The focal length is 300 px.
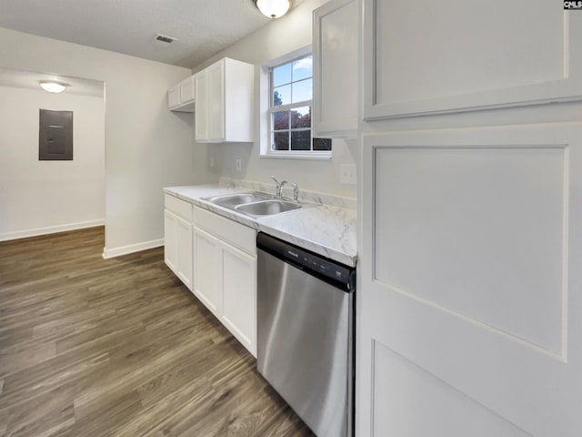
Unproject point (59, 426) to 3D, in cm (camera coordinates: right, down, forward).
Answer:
(-108, 97, 138)

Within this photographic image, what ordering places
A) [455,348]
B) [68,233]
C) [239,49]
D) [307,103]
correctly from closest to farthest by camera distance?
1. [455,348]
2. [307,103]
3. [239,49]
4. [68,233]

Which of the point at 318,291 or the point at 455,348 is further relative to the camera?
the point at 318,291

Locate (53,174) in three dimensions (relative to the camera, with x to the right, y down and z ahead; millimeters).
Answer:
(-3813, -707, 4754)

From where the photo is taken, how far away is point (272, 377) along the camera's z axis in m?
1.53

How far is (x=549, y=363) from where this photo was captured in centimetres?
63

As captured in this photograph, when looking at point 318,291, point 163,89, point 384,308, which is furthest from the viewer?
point 163,89

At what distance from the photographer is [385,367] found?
0.98m

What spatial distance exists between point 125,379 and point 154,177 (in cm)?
283

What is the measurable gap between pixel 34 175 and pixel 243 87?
3993 millimetres

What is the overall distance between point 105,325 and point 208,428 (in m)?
1.33

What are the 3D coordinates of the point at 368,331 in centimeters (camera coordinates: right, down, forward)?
(27, 39, 102)

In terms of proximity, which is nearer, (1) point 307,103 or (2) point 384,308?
(2) point 384,308

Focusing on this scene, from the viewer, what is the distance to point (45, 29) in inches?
112

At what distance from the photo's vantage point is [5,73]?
3.38 metres

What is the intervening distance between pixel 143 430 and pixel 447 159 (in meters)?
1.67

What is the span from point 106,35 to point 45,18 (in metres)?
0.48

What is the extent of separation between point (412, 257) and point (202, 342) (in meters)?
1.68

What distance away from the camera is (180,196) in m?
2.62

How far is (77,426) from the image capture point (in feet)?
4.55

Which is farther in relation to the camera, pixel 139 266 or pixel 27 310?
pixel 139 266

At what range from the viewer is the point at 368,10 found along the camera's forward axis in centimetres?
91

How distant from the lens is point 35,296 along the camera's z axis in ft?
8.75
